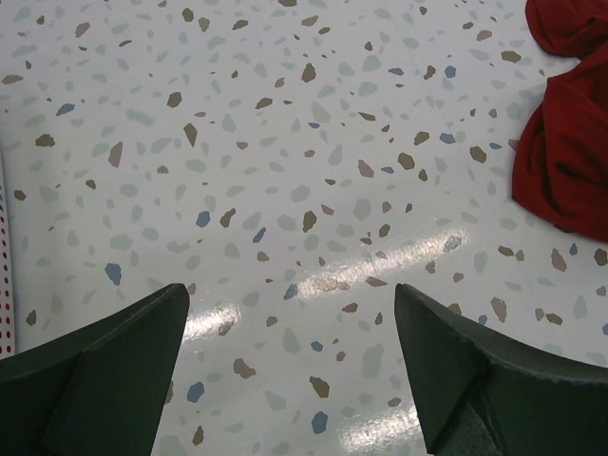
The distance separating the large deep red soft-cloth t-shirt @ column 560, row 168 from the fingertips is 29.1 centimeters.
